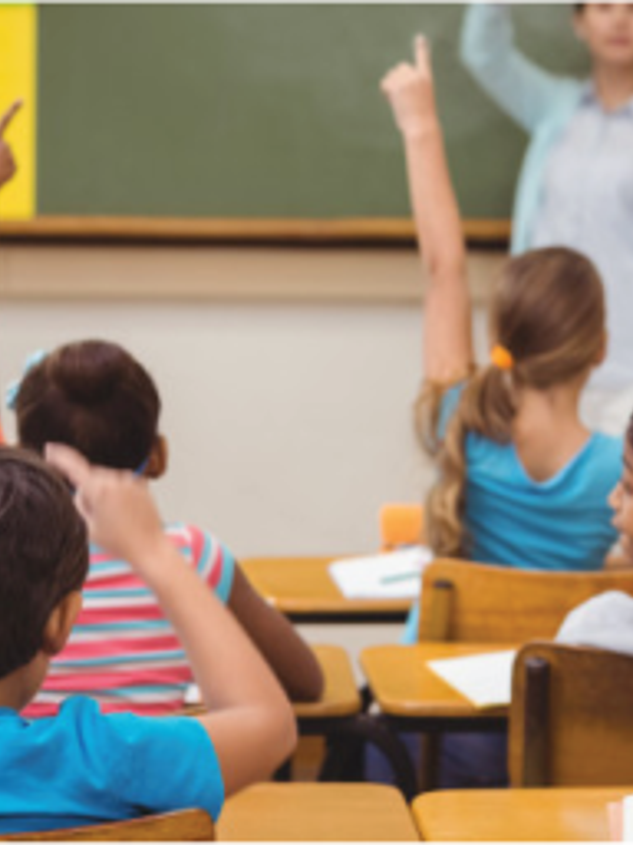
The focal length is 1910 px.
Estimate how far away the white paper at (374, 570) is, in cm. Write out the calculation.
Edges: (329, 575), (432, 556)
Real size ≈ 17.7 cm
Size in the image = √((432 - 329)² + (575 - 556)²) = 105 px
Distance from the camera = focal length · real size / size in the image = 1910 · 17.7 / 105 = 322.0 cm
